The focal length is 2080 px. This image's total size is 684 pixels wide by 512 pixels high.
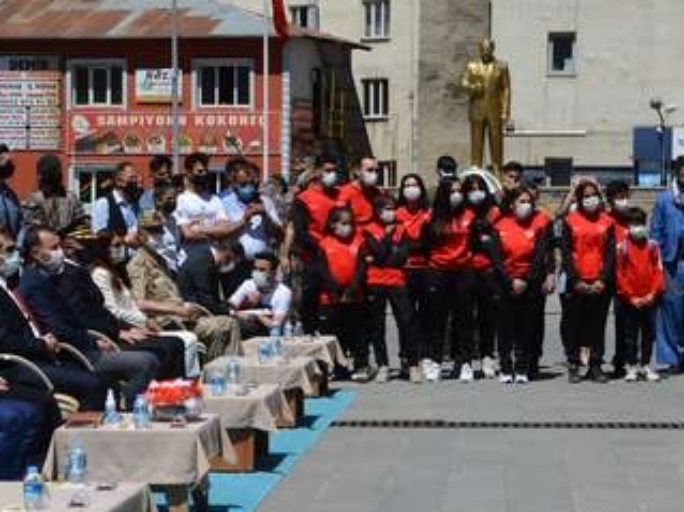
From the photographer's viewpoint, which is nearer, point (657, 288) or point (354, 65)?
point (657, 288)

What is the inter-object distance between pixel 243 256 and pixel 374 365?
5.64 ft

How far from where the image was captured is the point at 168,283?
61.4ft

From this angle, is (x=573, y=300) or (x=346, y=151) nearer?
(x=573, y=300)

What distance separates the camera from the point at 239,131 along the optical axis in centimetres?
5932

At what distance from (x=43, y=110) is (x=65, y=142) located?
1.30 metres

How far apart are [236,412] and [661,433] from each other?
4.10m

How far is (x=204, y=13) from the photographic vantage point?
5936 centimetres

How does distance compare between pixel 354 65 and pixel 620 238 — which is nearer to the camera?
pixel 620 238

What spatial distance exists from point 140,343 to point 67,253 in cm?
89

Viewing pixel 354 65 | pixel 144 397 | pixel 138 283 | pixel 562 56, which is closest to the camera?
pixel 144 397

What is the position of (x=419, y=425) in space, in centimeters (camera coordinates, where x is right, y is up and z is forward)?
(61, -134, 1640)

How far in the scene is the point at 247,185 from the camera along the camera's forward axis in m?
21.9

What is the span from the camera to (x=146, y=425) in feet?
37.6

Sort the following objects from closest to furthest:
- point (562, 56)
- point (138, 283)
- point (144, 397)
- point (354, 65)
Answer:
point (144, 397)
point (138, 283)
point (562, 56)
point (354, 65)

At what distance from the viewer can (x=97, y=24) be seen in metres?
60.0

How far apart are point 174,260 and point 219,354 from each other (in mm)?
1898

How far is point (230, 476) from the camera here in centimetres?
1346

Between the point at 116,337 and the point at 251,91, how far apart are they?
143ft

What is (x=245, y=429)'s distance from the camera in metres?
13.5

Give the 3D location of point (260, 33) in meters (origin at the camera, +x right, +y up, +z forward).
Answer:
(-2.25, 6.17, 57.70)

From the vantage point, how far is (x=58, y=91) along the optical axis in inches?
2398

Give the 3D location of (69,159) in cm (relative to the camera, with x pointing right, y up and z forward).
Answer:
(-807, 286, 6182)
